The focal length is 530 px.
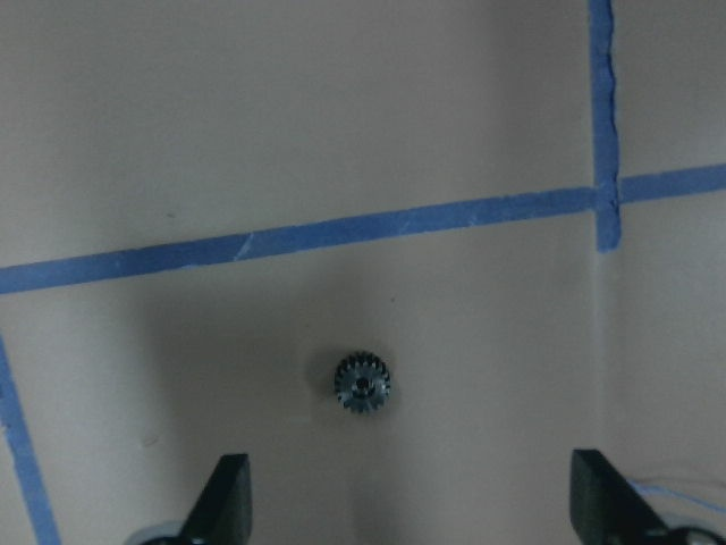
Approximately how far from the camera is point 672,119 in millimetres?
196

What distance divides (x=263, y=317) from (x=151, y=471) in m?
0.082

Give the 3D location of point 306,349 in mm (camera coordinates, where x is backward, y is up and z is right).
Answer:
(-209, -30, -23)

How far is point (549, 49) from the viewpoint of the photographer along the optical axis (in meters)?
0.189

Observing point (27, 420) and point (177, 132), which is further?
point (27, 420)

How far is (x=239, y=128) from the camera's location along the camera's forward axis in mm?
190

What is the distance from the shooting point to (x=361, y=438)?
218 mm

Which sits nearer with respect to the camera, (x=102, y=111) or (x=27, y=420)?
(x=102, y=111)

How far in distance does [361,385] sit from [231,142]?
10.4 centimetres

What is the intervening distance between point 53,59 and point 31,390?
0.125m

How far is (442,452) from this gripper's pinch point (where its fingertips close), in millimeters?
67

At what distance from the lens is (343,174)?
0.640 feet

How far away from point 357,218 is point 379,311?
0.038 meters

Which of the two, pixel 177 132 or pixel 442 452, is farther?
pixel 442 452

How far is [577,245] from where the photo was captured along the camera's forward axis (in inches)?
8.07

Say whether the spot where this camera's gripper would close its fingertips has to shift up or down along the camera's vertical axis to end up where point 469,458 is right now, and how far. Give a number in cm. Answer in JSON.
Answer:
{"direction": "down", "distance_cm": 2.0}

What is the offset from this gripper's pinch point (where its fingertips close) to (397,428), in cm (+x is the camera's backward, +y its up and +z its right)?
(-5.8, -0.6, 0.1)

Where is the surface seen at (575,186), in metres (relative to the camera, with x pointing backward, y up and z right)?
(-0.200, 0.033, 0.080)

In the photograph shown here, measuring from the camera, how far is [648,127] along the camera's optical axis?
0.645 feet

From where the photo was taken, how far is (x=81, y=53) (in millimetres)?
182

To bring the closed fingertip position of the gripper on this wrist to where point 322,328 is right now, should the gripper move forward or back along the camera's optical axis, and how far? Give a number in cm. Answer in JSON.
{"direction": "forward", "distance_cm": 4.7}

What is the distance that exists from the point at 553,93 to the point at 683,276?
0.297ft

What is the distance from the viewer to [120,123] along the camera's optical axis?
188mm

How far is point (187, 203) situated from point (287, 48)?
66mm

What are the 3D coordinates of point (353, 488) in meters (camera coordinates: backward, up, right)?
(-0.223, -0.091, -0.005)
